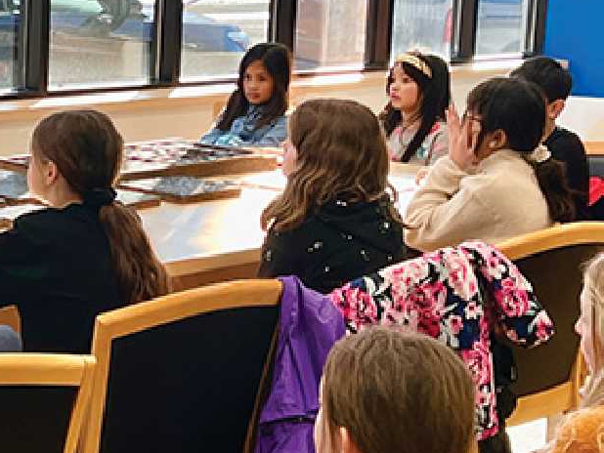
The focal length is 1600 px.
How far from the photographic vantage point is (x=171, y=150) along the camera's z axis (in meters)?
5.17

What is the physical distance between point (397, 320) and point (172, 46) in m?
4.57

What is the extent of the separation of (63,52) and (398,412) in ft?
17.3

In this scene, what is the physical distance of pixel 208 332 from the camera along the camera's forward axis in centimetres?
285

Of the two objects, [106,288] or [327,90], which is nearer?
[106,288]

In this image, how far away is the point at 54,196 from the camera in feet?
10.8

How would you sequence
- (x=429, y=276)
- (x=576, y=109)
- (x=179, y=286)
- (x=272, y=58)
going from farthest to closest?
(x=576, y=109) > (x=272, y=58) > (x=179, y=286) > (x=429, y=276)

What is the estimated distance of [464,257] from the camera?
125 inches

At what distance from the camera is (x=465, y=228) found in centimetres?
410

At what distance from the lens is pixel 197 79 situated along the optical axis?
7659mm

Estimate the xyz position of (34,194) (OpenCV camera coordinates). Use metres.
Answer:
(-0.61, -0.07, 3.65)

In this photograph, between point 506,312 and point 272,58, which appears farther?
point 272,58

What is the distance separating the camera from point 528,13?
9.84 meters

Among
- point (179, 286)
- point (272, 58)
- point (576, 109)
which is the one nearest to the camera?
point (179, 286)

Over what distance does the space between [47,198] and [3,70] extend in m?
3.56

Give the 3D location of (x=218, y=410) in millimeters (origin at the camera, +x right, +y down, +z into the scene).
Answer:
(-154, 337, 2950)

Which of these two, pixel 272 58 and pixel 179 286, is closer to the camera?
pixel 179 286

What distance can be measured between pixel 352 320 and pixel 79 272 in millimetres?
580

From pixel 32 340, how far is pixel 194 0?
4.46 m

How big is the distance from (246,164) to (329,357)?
303 cm

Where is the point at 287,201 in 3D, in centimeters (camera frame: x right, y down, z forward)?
(-3, -5, 349)

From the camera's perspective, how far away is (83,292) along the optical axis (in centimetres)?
324

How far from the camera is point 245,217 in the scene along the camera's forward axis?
170 inches
